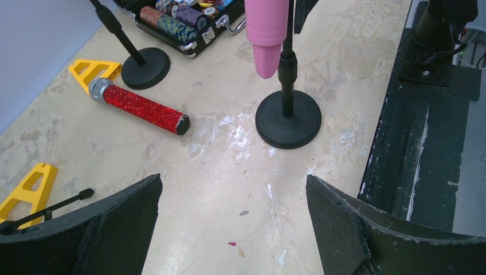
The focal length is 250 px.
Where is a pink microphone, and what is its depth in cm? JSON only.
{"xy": [267, 11], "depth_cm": 17.3}
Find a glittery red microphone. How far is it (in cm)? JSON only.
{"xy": [106, 93], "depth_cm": 47.2}
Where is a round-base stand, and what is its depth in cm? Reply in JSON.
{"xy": [287, 133], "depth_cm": 39.7}
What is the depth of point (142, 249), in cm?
11.9
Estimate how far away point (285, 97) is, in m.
0.357
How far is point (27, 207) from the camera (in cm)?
43.1
